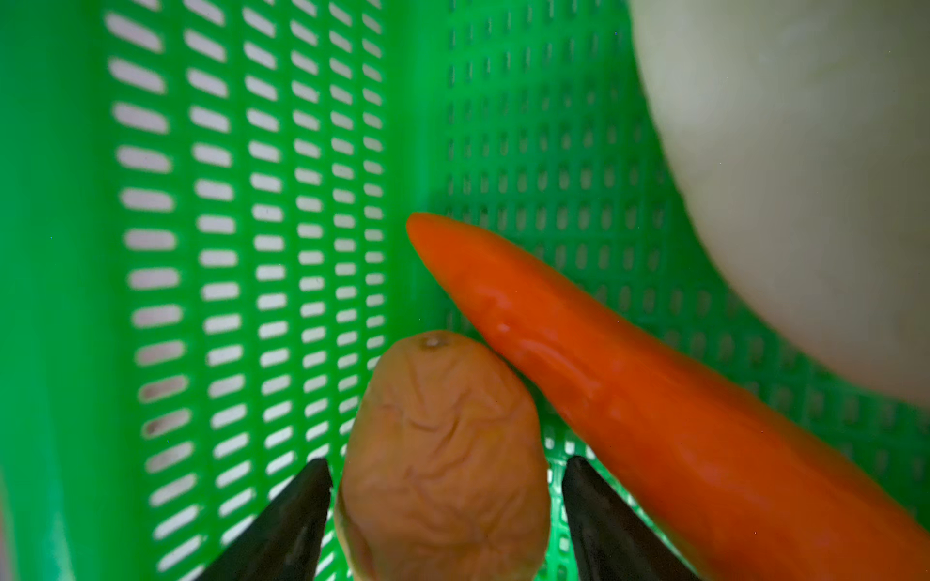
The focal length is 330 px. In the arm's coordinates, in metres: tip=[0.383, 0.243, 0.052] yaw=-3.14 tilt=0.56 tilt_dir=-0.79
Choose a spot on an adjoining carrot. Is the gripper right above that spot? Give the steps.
Adjoining carrot: pixel (603, 383)
Where the gripper would land: (442, 474)
Error right in the picture ≈ 0.041 m
Error up in the picture ≈ 0.031 m
Picture right, in the arm's axes = (cos(yaw), sin(yaw)) = (cos(-3.14), sin(-3.14)) = (-1.000, -0.002)
Picture up, in the arm's axes = (-sin(yaw), cos(yaw)) = (0.002, -1.000)
Move = error right × picture right + error up × picture up = 0.041 × (-1.000, -0.002) + 0.031 × (0.002, -1.000) = (-0.041, -0.031) m
Target = tip + move = (0.383, 0.243) + (-0.041, -0.031) = (0.342, 0.212) m
Distance to move = √((-0.041)² + (-0.031)²) = 0.051 m
Lined up (within 0.02 m)? 0.051 ≥ 0.02, so no
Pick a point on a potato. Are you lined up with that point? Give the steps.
Potato: pixel (437, 402)
Where the gripper would land: (442, 474)
Error right in the picture ≈ 0.003 m
Error up in the picture ≈ 0.024 m
Picture right, in the arm's axes = (cos(yaw), sin(yaw)) = (cos(-3.14), sin(-3.14)) = (-1.000, -0.002)
Picture up, in the arm's axes = (-sin(yaw), cos(yaw)) = (0.002, -1.000)
Move = error right × picture right + error up × picture up = 0.003 × (-1.000, -0.002) + 0.024 × (0.002, -1.000) = (-0.003, -0.024) m
Target = tip + move = (0.383, 0.243) + (-0.003, -0.024) = (0.380, 0.219) m
Distance to move = √((-0.003)² + (-0.024)²) = 0.024 m
Lined up (within 0.02 m)? 0.024 ≥ 0.02, so no
